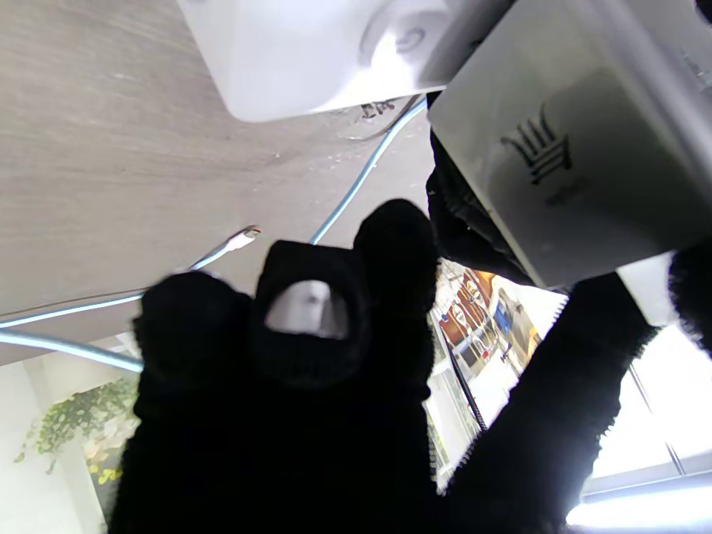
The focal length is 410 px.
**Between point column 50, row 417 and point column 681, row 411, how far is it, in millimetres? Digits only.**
2215

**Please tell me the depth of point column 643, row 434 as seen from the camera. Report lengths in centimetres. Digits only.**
187.3

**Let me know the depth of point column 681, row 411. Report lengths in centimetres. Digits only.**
176.8

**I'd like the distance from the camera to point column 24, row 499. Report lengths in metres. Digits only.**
0.356

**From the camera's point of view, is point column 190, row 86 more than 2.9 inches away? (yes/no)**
Yes.

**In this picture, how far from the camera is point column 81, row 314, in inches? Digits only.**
10.5

